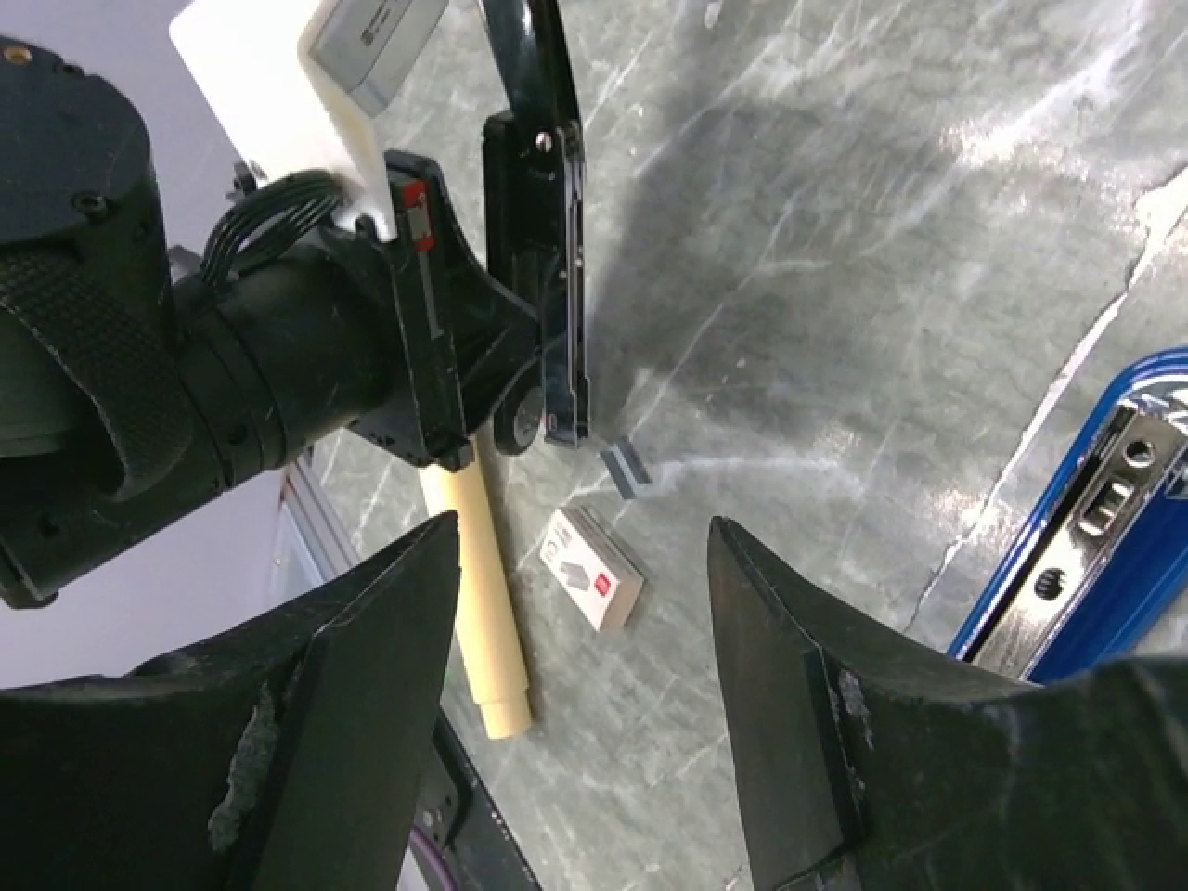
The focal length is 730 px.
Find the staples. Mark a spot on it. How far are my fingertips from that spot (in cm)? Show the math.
Where the fingertips would meet: at (581, 532), depth ≈ 14.9 cm
Staples: at (626, 470), depth ≈ 33.2 cm
Forward = object depth − fingertip depth = 33.2 − 14.9 = 18.3 cm
Right of the fingertips ≈ 1.4 cm
Down from the fingertips ≈ -0.5 cm
Distance = √(forward² + right² + down²) = √(18.3² + 1.4² + (-0.5)²) = 18.4 cm
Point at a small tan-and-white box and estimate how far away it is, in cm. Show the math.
Location: (594, 572)
Edges: (551, 518), (628, 616)
Size in pixels = √((628 − 551)² + (616 − 518)²) = 125 px
True size ≈ 5.9 cm
Distance from the camera = focal length × true size / size in pixels = 730 × 5.9 / 125 = 34.5 cm
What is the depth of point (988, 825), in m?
0.044
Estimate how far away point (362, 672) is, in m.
0.092
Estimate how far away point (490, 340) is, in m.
0.280
